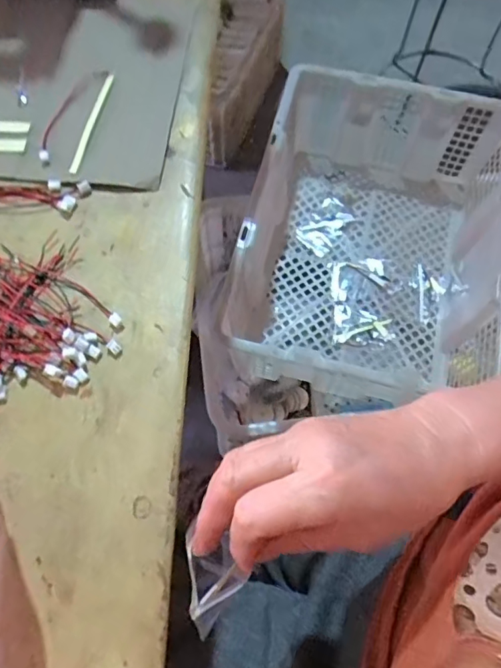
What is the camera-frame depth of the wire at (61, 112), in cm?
39.9
